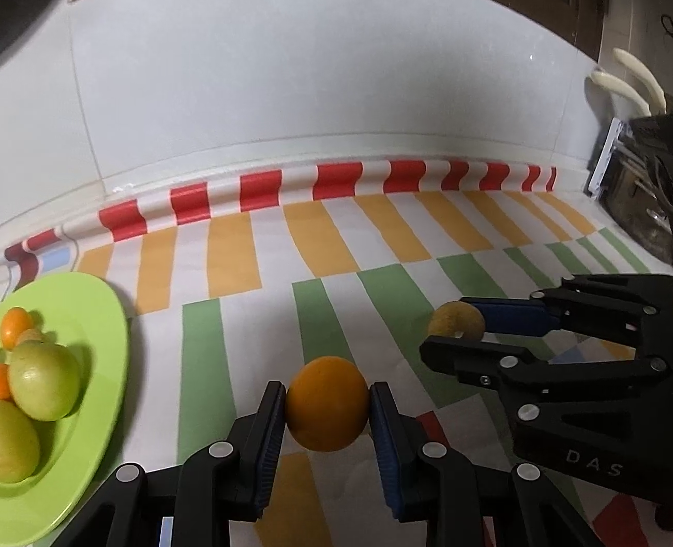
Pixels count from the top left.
Along the camera's viewing axis, the striped cloth at (238, 264) is 234mm out.
A straight line from the lime-green plate at (88, 321) to point (464, 308) would be 234mm long.
Relative to the camera, the lime-green plate at (88, 321) sits at a depth of 167mm.
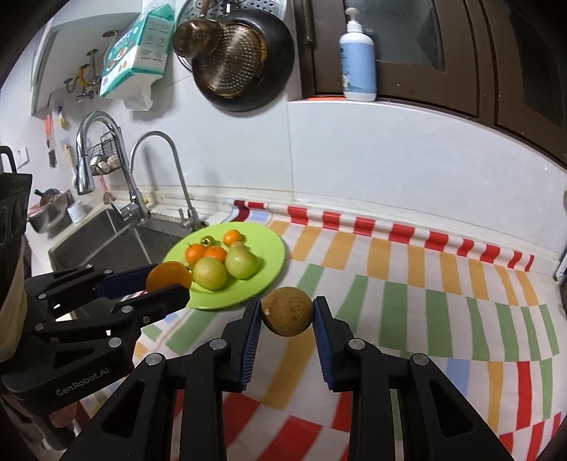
Along the camera's viewing axis, the brownish-yellow round fruit at (287, 311) is 104mm out.
A straight line from the brownish-yellow round fruit at (287, 311) to point (270, 338) would be 168mm long.
Relative to the camera, the green plate at (273, 248) sits at a depth of 370mm.
